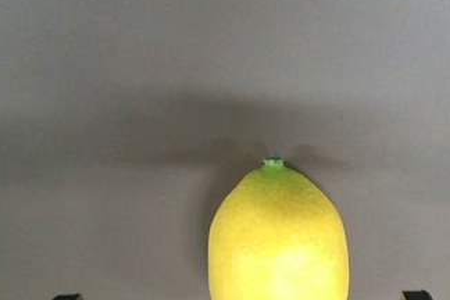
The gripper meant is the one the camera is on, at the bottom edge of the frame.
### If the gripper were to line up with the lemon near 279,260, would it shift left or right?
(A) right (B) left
A

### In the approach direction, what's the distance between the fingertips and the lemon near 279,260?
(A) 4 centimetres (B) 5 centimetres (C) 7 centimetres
A

